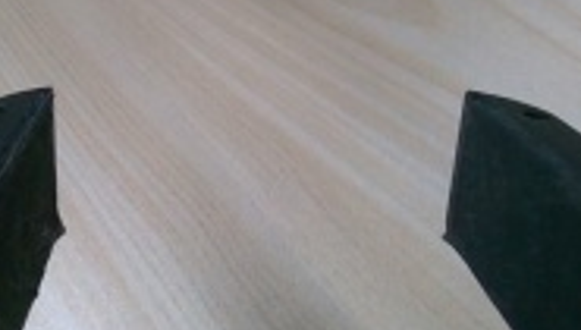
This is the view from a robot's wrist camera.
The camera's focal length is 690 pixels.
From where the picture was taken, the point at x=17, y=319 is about 81 millimeters away.
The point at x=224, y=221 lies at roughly 166 millimeters from the camera.
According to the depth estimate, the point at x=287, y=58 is 188 millimeters from the camera.
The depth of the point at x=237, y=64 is 191 millimeters.
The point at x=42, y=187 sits 90 millimeters from the camera.
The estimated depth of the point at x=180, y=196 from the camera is 173 millimeters.
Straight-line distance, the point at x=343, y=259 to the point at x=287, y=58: 60 millimeters.
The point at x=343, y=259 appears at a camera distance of 156 millimeters.
